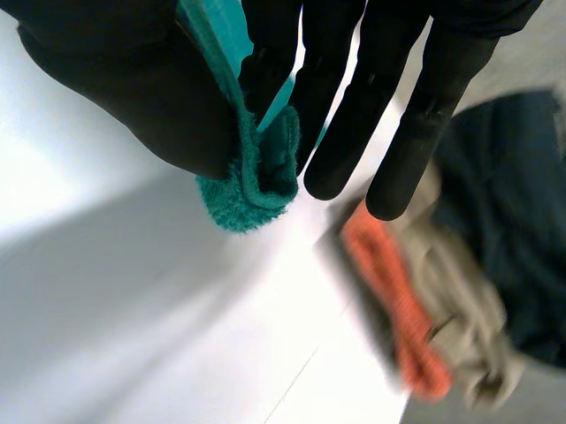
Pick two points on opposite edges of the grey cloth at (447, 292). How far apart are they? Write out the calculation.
True size ≈ 5.2 cm
Endpoints: (422, 304), (484, 276)
Size in the image = √((484 - 422)² + (304 - 276)²) = 68 px
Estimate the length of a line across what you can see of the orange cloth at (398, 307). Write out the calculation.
True size ≈ 18.3 cm
Endpoints: (356, 209), (437, 397)
Size in the image = √((437 - 356)² + (397 - 209)²) = 205 px
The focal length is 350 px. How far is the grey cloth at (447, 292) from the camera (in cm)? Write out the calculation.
Depth = focal length × true size / size in the image = 350 × 5.2 / 68 = 26.8 cm
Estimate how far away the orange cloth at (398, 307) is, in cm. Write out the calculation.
Depth = focal length × true size / size in the image = 350 × 18.3 / 205 = 31.2 cm
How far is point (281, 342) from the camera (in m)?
0.291
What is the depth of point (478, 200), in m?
0.260
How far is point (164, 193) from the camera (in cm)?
26.7
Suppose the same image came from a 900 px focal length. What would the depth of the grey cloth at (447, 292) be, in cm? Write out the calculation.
Depth = focal length × true size / size in the image = 900 × 5.2 / 68 = 68.8 cm
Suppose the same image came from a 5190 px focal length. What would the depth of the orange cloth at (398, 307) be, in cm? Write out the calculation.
Depth = focal length × true size / size in the image = 5190 × 18.3 / 205 = 463.3 cm
